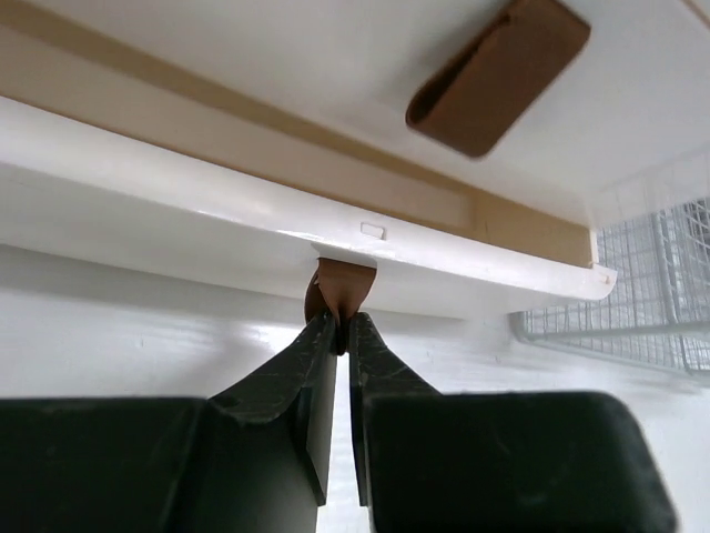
Input: How far from the camera would you say the point at x=553, y=222 is?
Output: It's roughly 172mm from the lens.
Input: Distance of the point at x=508, y=157 relative to the point at x=323, y=213?
Output: roughly 59mm
Input: Based on this photo, what's the distance between the point at x=363, y=53 and the point at x=351, y=322?
Output: Approximately 72mm.
Input: Measure how far the point at x=553, y=222 and the point at x=475, y=66 are from each other.
Output: Somewhere around 106mm.
